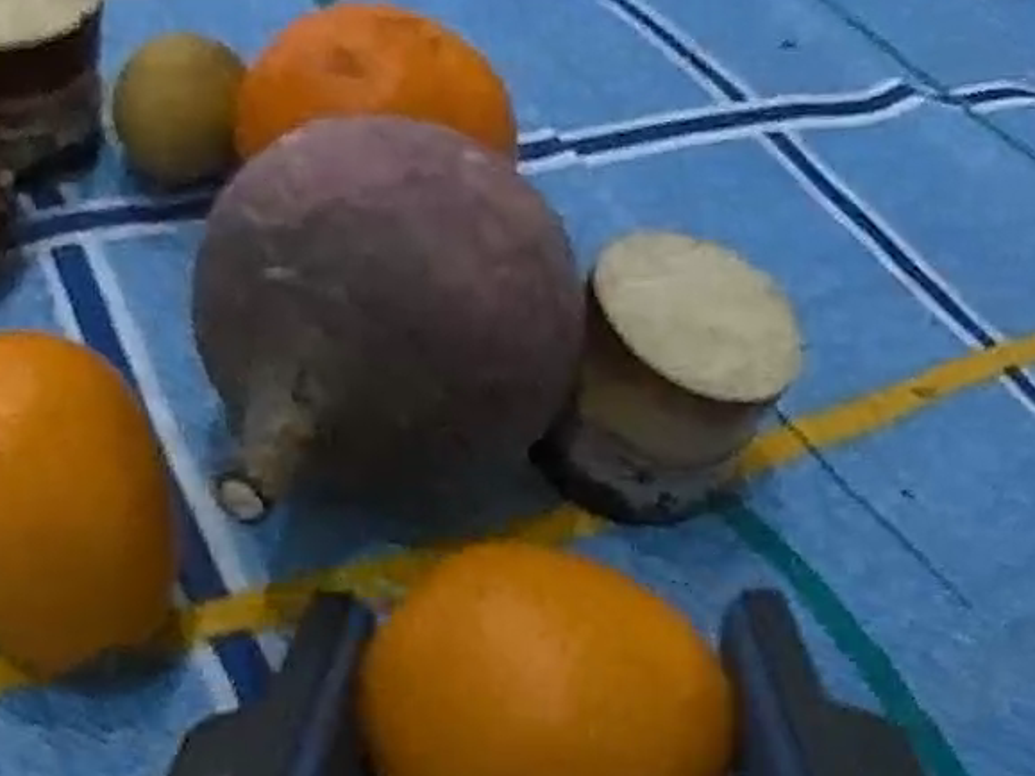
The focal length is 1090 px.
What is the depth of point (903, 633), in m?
0.15
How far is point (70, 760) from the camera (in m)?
0.11
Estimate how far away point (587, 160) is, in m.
0.22
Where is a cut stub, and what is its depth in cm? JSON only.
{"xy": [690, 329], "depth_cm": 14.8}
